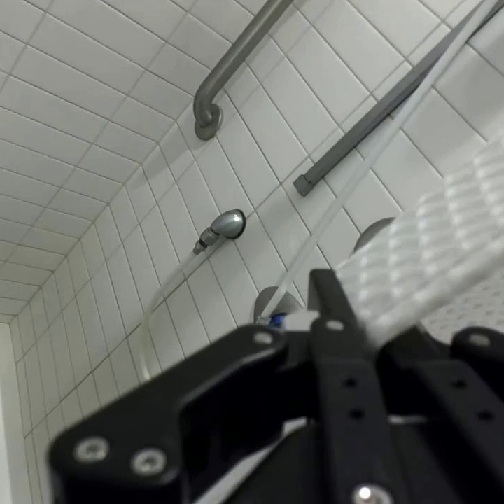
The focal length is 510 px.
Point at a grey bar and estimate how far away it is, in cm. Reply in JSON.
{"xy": [304, 183], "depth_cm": 94.2}
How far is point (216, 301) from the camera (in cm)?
107.7
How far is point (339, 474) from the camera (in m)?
0.072
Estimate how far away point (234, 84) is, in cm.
118.1
